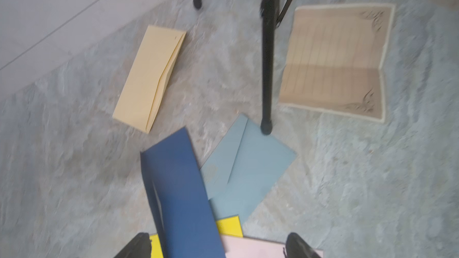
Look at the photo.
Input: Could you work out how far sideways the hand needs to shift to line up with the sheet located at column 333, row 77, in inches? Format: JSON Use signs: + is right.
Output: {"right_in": 7.2}
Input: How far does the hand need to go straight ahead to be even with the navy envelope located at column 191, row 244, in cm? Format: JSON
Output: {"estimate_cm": 12.9}
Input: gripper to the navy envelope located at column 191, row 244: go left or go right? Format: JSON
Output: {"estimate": "left"}
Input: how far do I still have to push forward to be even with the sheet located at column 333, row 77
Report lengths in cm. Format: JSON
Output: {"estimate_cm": 22.3}
